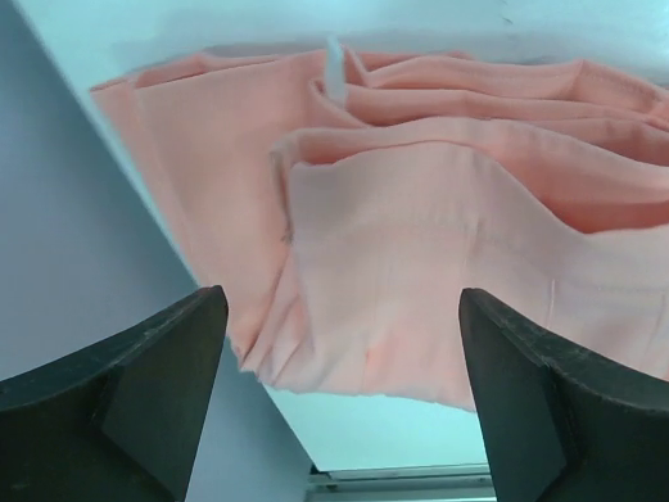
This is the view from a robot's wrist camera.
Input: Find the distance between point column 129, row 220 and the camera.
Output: around 35.7cm
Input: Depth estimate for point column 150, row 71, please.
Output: around 24.0cm
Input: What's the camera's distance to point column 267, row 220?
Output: around 26.7cm
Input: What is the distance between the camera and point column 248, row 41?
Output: around 22.2cm
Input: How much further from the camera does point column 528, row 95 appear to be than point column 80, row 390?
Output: around 12.1cm
